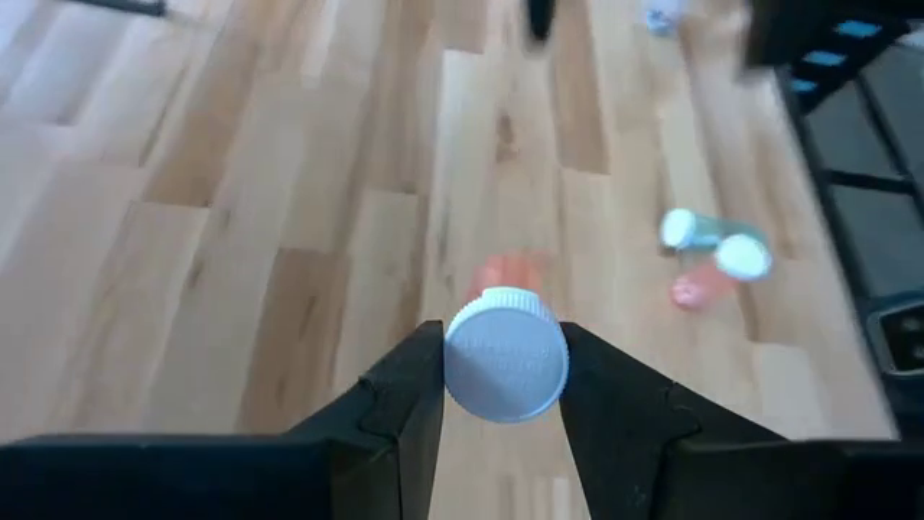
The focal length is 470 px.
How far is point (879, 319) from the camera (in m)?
0.32
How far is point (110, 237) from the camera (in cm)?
26.1
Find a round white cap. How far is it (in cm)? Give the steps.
Position in the image: (679, 223)
Opposite edges: (677, 208), (677, 247)
Apparent size = 247 - 208 = 39 px
Real size: about 2.7 cm
Depth = focal length * real size / apparent size = 470 * 2.7 / 39 = 32.5 cm
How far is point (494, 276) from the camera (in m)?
0.30
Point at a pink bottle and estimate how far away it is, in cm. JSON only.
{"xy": [739, 265], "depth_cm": 26.3}
